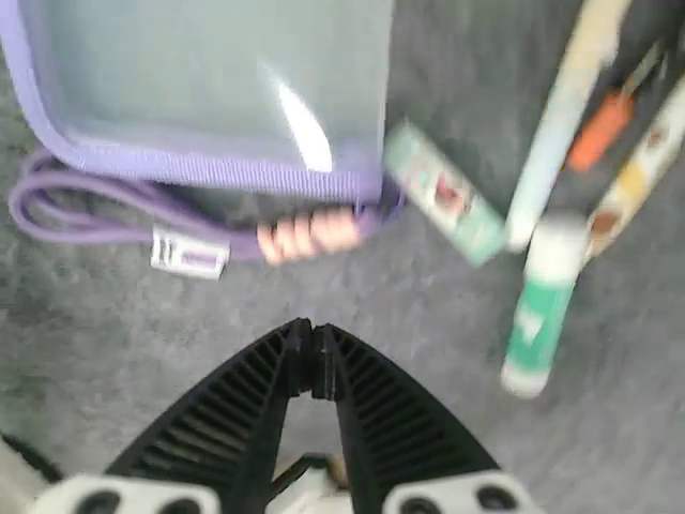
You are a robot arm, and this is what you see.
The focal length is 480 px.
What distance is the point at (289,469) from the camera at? The camera is 26.1 cm from the point at (289,469).
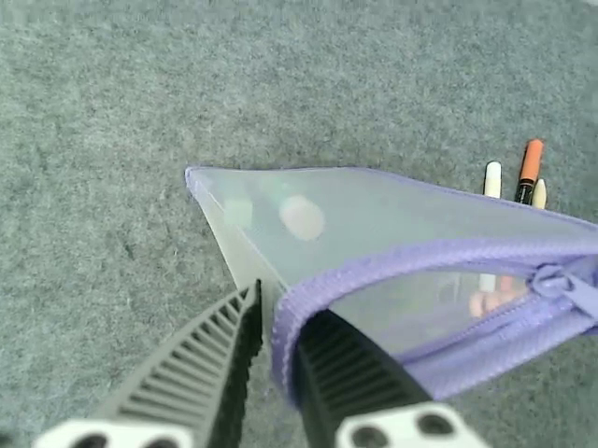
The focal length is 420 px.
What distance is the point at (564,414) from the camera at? The camera is 35.1 cm from the point at (564,414).
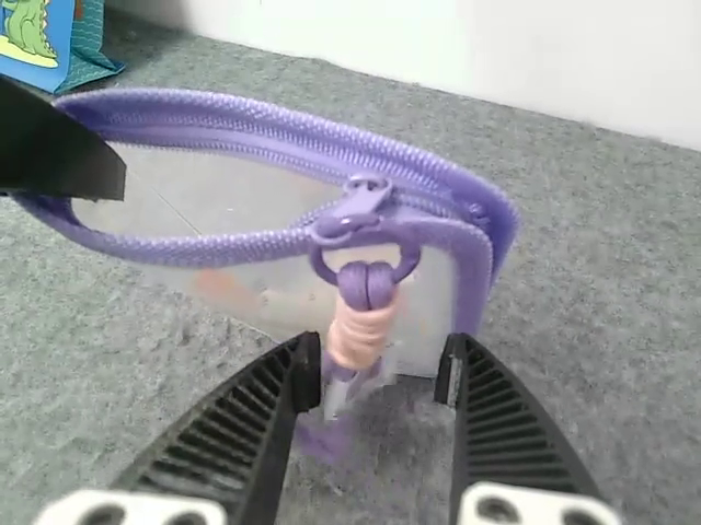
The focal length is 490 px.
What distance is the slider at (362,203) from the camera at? The camera is 11.2 cm from the slider at (362,203).
